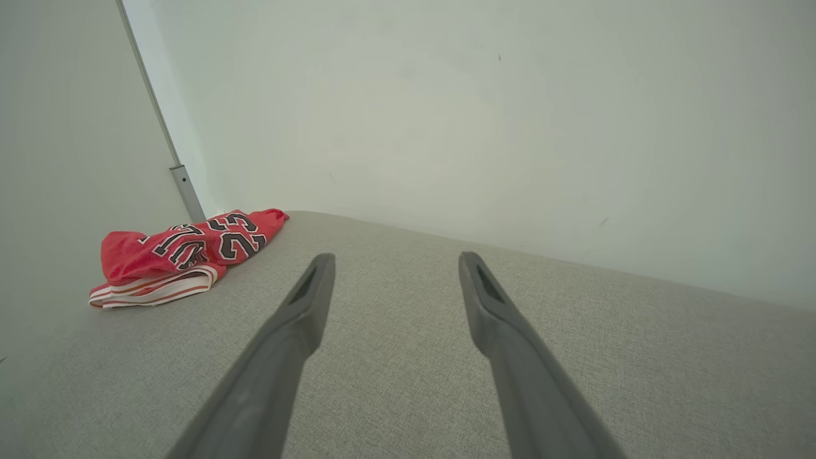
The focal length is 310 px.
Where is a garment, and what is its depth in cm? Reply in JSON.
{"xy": [162, 266], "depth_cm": 34.6}
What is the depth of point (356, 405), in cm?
22.1
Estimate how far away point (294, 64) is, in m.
0.660
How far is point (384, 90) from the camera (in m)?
0.577
